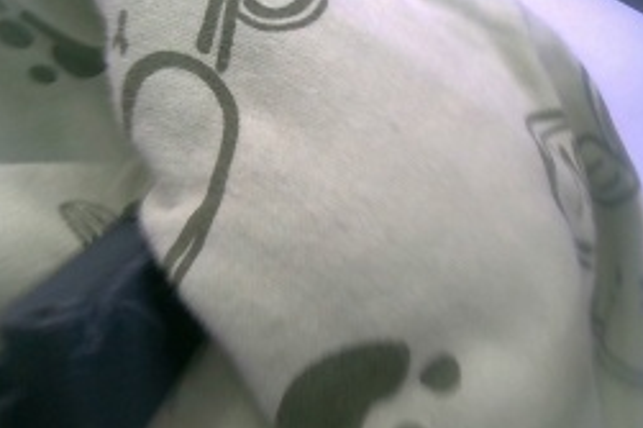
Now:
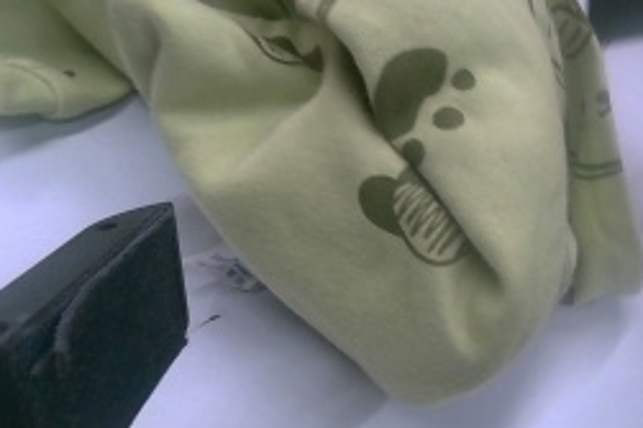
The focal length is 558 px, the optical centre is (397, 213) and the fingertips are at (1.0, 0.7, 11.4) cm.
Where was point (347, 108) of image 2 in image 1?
[237, 418]
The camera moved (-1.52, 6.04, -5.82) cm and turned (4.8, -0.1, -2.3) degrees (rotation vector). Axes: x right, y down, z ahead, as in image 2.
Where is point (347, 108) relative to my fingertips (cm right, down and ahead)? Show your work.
Same point in image 1: (237, 418)
Lens distortion: small
With the camera's turn undone = (237, 418) rotated by (-4.8, 0.1, 2.3) degrees = (223, 466)
Shift in y = 466 - 108 = 358 px
Pixels from centre = 466 - 213 = 253 px
Depth = (focal length · move down - pixels from centre · move ahead) / shift = (558 · 6.04 - 253 · (-5.82)) / 358 = (3370.32 - (-1472.46)) / 358 = 4842.78 / 358 = 13.5 cm
Right of the camera = (x - centre x) · depth / focal length = (347 - 397) · 13.5 / 558 = -1.2 cm
Down from the camera = (y - centre y) · depth / focal length = (108 - 213) · 13.5 / 558 = -2.5 cm
Offset = (right, down, depth) - fingertips = (-1.2, -2.5, 13.5) - (1.0, 0.7, 11.4) = (-2.2, -3.2, 2.1) cm
Between the fingers? no
